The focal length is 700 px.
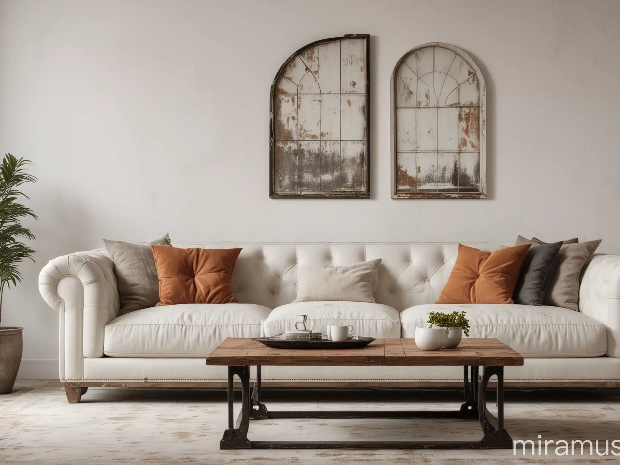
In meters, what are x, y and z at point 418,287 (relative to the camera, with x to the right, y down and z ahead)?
(0.66, 0.33, 4.26)

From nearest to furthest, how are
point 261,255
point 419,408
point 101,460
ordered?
point 101,460, point 419,408, point 261,255

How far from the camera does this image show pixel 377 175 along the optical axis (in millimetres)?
4640

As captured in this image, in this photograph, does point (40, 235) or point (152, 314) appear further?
point (40, 235)

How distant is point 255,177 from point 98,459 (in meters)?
2.41

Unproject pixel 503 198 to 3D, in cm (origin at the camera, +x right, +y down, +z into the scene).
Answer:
(128, -22, 460)

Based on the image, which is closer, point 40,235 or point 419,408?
point 419,408

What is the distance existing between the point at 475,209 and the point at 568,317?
47.5 inches

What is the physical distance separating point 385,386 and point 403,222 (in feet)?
4.60

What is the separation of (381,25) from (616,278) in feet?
7.30

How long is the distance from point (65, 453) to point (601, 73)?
12.8 feet

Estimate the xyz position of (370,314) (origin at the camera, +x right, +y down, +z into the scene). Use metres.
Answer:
(0.32, 0.43, 3.62)

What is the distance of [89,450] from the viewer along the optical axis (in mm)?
2743

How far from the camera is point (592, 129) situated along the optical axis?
458 cm

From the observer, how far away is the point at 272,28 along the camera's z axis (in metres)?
4.66

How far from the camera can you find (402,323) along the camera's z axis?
3.64 meters

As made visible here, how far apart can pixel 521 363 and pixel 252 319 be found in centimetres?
154

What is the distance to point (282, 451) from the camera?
8.90ft

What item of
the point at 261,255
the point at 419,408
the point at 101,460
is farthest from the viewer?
the point at 261,255

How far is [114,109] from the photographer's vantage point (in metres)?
4.68

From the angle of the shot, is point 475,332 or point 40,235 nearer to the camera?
point 475,332

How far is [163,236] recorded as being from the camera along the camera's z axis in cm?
444

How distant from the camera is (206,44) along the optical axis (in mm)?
4671
